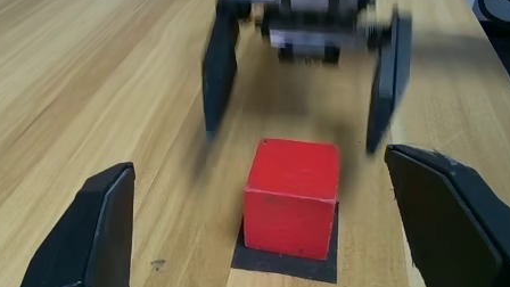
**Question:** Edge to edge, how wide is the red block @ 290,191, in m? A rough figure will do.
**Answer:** 0.04m.

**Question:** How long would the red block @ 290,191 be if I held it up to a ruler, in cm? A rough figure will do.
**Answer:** 6cm.

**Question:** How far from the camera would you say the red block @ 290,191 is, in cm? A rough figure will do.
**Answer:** 20cm.

